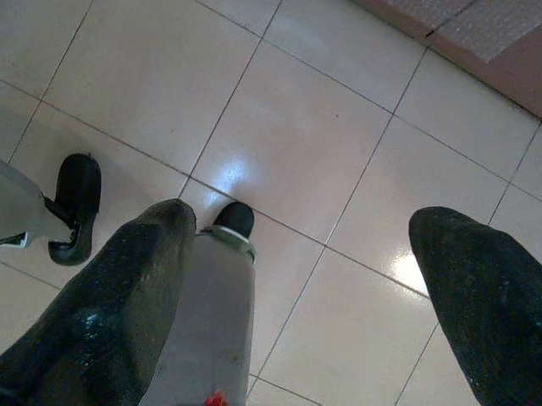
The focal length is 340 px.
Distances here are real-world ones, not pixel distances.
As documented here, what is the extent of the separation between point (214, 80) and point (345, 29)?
0.27 m

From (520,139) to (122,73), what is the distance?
814mm

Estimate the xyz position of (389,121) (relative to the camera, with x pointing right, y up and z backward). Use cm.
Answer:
(23.9, 15.0, -67.2)

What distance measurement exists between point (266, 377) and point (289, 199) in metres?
0.37

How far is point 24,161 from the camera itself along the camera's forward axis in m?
0.60

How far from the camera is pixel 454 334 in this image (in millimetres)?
77

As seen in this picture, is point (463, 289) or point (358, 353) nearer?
point (463, 289)

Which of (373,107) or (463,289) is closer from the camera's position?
(463,289)

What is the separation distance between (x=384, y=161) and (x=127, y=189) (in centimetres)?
50.6

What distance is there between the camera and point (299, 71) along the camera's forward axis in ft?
2.13

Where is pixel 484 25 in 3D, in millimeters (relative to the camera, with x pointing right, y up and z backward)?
(311, 246, -481)

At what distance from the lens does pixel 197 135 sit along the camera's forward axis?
63.5cm

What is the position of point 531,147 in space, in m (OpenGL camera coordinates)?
(0.557, 0.102, -0.706)

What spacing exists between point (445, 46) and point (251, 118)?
1.189ft

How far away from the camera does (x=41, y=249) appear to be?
622mm

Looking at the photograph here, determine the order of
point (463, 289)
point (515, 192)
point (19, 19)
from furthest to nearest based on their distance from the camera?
point (515, 192) > point (19, 19) > point (463, 289)

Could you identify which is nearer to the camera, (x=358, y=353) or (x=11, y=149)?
(x=11, y=149)

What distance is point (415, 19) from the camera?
21.70 inches

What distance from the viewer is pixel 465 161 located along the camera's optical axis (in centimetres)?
69.6

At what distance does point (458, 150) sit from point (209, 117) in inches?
20.21

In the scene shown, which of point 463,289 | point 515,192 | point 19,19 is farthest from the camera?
point 515,192

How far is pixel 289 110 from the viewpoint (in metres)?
0.65

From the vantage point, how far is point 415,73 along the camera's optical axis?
665mm
